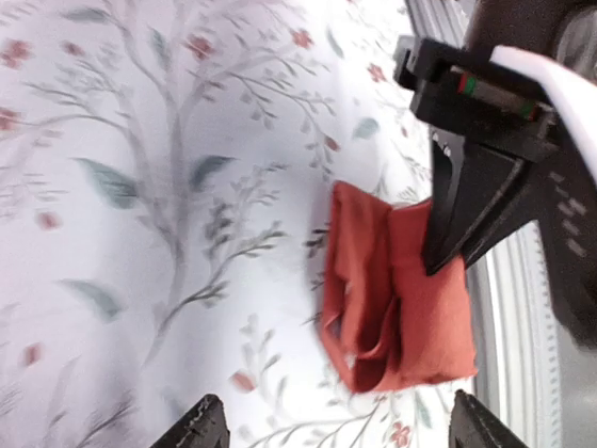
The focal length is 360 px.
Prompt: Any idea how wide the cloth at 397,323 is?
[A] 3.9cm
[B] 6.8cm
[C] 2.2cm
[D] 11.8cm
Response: B

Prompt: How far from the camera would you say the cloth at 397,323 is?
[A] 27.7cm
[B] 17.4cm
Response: B

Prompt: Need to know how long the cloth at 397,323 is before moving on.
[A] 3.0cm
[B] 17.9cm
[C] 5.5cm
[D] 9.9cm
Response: D

